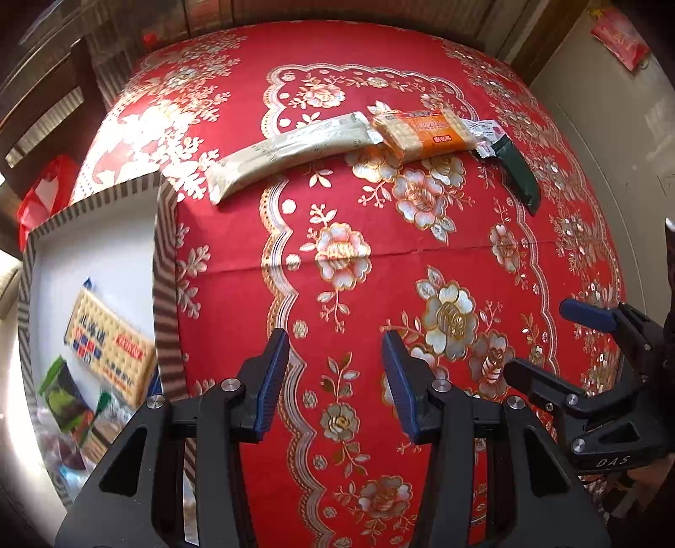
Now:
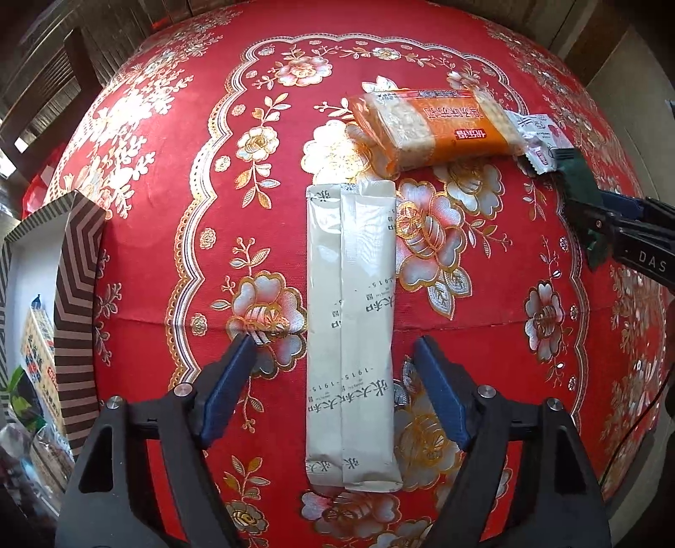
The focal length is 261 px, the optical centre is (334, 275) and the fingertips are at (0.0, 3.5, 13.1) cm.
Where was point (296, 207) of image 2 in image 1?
[347, 185]
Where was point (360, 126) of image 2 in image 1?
[377, 136]
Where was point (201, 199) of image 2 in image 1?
[276, 182]
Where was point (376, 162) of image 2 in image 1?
[388, 158]
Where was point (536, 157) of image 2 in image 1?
[482, 148]
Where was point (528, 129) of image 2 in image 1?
[477, 130]
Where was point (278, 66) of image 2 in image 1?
[303, 91]
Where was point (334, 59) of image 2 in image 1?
[343, 87]
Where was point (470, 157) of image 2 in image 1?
[442, 153]
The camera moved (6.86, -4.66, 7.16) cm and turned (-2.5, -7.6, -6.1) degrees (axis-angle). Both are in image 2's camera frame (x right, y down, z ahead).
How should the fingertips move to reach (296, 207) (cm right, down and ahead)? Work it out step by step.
Same point in image 1: (347, 185)
Lens distortion: small
Corrected for the turn = (347, 185) rotated by (2.5, 7.6, 6.1) degrees = (393, 174)
Shift in x = 393 - 296 = 97 px
Pixels from centre = 393 - 334 = 59 px
Depth = (focal length * move right - pixels from centre * move ahead) / shift = (261 * 6.86 - 59 * 7.16) / 97 = (1790.46 - 422.44) / 97 = 1368.02 / 97 = 14.1 cm
Right of the camera = (x - centre x) * depth / focal length = (296 - 334) * 14.1 / 261 = -2.1 cm
Down from the camera = (y - centre y) * depth / focal length = (207 - 275) * 14.1 / 261 = -3.7 cm
From the fingertips = (right, down, depth) - fingertips = (-2.1, -3.7, 14.1) - (0.0, 3.5, 13.1) = (-2.1, -7.2, 1.0) cm
Is that point where the fingertips would close? no
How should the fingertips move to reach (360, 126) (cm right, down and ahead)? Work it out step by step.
Same point in image 1: (377, 136)
Lens distortion: too large to triangulate
Estimated depth ~ 13.8 cm
Right of the camera ~ 1.6 cm
Down from the camera ~ -9.0 cm
From the fingertips = (right, down, depth) - fingertips = (1.6, -9.0, 13.8) - (0.0, 3.5, 13.1) = (1.6, -12.5, 0.7) cm
Is that point where the fingertips would close? no
